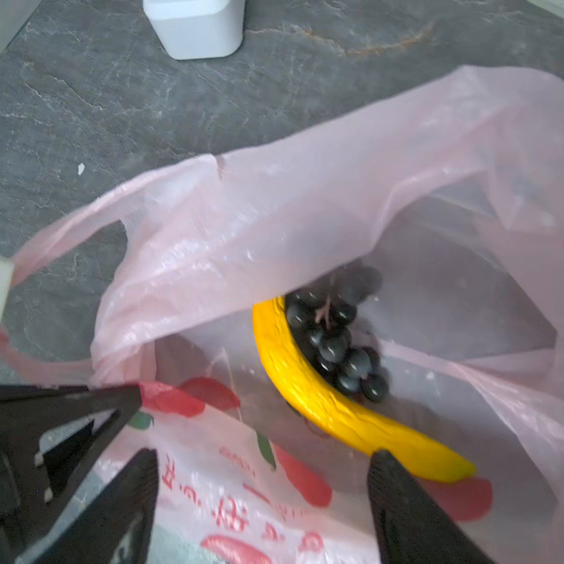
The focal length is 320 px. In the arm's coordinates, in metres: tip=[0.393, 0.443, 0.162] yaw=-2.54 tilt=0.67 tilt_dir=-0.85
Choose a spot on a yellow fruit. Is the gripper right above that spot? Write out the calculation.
Yellow fruit: pixel (348, 421)
Where the gripper would land: (280, 394)
Gap right in the picture ≈ 0.045 m
Gap up in the picture ≈ -0.012 m
Picture right, in the arm's axes = (cos(yaw), sin(yaw)) = (cos(-2.54), sin(-2.54)) = (-0.824, -0.566)
Picture up, in the arm's axes = (-sin(yaw), cos(yaw)) = (0.566, -0.824)
Move = gap right · picture right + gap up · picture up = 0.045 · (-0.824, -0.566) + (-0.012) · (0.566, -0.824) = (-0.044, -0.016) m
New position = tip + move = (0.393, 0.443) + (-0.044, -0.016) = (0.349, 0.427) m
Distance to move = √((-0.044)² + (-0.016)²) = 0.047 m
Lined up (within 0.02 m)? 0.047 ≥ 0.02, so no
